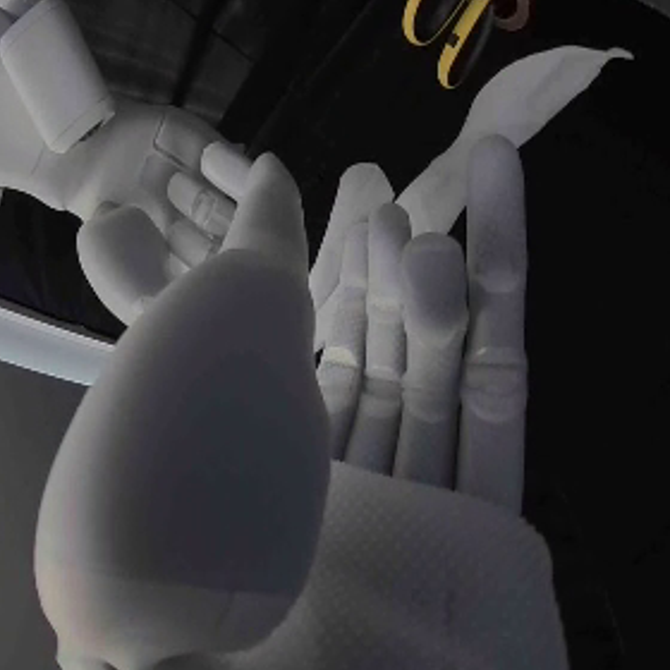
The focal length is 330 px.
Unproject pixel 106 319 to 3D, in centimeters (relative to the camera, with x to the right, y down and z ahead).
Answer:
(-106.2, -4.5, 126.9)

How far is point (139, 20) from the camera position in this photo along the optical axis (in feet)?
2.07

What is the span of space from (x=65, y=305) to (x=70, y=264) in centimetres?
22.8

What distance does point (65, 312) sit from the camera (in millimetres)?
1167

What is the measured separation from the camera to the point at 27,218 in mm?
814

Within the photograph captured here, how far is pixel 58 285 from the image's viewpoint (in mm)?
1061

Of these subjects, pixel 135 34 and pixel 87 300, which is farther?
pixel 87 300

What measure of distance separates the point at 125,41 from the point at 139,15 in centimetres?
7.9

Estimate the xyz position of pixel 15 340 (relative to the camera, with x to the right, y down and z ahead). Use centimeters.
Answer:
(-137.5, 5.0, 96.6)

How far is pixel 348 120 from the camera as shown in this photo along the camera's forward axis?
2.475ft

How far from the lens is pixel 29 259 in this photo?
0.92 metres

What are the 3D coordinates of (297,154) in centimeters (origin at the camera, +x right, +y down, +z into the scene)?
(-9.8, -42.1, 88.3)

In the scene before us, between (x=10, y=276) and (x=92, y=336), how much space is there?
0.46 meters

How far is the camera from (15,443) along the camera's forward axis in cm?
85.1

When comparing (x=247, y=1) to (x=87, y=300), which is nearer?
(x=247, y=1)

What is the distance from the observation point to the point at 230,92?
883 mm

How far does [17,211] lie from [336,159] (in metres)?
1.16

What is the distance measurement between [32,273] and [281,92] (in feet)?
3.93

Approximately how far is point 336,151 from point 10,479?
1490mm

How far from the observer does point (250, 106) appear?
3.120 feet

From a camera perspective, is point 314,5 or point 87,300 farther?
point 87,300
